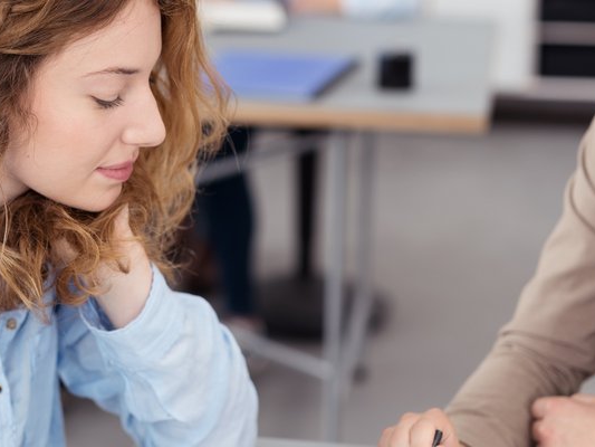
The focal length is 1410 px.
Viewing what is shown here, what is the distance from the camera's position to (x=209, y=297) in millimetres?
3234

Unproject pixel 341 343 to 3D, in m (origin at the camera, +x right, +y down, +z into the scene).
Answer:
(0.08, 0.23, 2.66)

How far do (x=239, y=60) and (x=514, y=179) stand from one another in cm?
199

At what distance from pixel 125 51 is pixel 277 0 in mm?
2202

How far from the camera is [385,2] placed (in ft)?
10.4

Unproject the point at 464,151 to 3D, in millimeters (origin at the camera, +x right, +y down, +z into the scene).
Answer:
(545, -235, 4652)

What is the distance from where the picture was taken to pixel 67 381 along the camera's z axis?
1.26m

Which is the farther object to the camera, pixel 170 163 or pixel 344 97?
pixel 344 97

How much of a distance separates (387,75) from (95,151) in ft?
4.43

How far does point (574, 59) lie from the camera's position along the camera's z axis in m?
4.72

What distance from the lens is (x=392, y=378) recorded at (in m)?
2.88

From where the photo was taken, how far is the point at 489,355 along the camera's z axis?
53.0 inches

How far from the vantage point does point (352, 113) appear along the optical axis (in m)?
2.22

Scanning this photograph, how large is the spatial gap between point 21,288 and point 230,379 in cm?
20

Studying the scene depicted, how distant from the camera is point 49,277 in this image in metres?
1.14

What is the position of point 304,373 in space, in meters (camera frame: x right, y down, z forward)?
(0.01, 0.31, 2.91)

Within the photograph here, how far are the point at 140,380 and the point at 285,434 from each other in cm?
149

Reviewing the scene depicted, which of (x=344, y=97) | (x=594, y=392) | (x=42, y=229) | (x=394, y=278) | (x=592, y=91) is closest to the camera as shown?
(x=42, y=229)

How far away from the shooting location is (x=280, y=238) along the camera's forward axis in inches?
149

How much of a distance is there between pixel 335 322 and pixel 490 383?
1310 mm

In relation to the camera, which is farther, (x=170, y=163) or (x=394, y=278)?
(x=394, y=278)

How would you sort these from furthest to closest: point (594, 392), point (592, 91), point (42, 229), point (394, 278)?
point (592, 91), point (394, 278), point (594, 392), point (42, 229)

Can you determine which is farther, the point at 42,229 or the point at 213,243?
the point at 213,243
